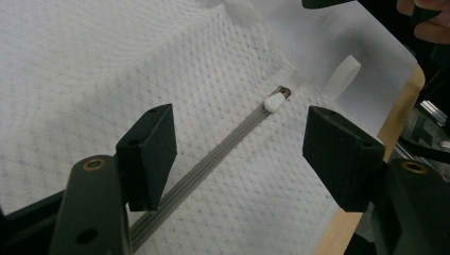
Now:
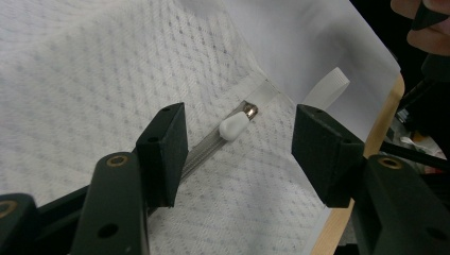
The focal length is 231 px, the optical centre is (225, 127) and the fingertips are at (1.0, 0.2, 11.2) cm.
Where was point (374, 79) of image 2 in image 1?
[389, 71]
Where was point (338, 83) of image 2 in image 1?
[351, 66]
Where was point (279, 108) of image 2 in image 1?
[307, 91]
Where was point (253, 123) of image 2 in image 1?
[288, 101]
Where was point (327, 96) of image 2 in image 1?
[343, 78]
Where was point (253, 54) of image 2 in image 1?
[284, 53]
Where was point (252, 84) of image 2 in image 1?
[285, 74]
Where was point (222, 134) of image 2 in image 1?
[267, 107]
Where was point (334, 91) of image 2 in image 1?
[349, 73]
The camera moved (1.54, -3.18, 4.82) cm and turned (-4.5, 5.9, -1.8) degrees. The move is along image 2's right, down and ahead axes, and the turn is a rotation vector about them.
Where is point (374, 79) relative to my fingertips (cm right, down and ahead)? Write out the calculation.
Match in image 1: (389, 71)
Lens distortion: small
With the camera's turn undone = (389, 71) rotated by (4.5, -5.9, 1.8) degrees = (360, 60)
Disparity in y = 60 − 79 = -19 px
Pixels from centre = 60 − 127 = -67 px
Depth = (focal length × move down − pixels from centre × move ahead) / disparity = (231 × (-3.18) − (-67) × 4.82) / (-19) = (-734.58 − (-322.94)) / (-19) = -411.64 / (-19) = 21.7 cm
Right of the camera = (x − centre x) × depth / focal length = (374 − 225) × 21.7 / 231 = 14.0 cm
Down from the camera = (y − centre y) × depth / focal length = (79 − 127) × 21.7 / 231 = -4.5 cm
From the fingertips = (right, down, depth) − fingertips = (14.0, -4.5, 21.7) − (1.0, 0.2, 11.2) = (13.0, -4.7, 10.5) cm
If I closed now, would that point be between the fingertips? no
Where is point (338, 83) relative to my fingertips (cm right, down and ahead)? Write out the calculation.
Match in image 1: (351, 66)
Lens distortion: small
With the camera's turn undone = (351, 66) rotated by (4.5, -5.9, 1.8) degrees = (326, 53)
Disparity in y = 53 − 83 = -30 px
Pixels from centre = 53 − 127 = -74 px
Depth = (focal length × move down − pixels from centre × move ahead) / disparity = (231 × (-3.18) − (-74) × 4.82) / (-30) = (-734.58 − (-356.68)) / (-30) = -377.9 / (-30) = 12.6 cm
Right of the camera = (x − centre x) × depth / focal length = (338 − 225) × 12.6 / 231 = 6.2 cm
Down from the camera = (y − centre y) × depth / focal length = (83 − 127) × 12.6 / 231 = -2.4 cm
From the fingertips = (right, down, depth) − fingertips = (6.2, -2.4, 12.6) − (1.0, 0.2, 11.2) = (5.2, -2.6, 1.4) cm
If I closed now, would that point be between the fingertips? no
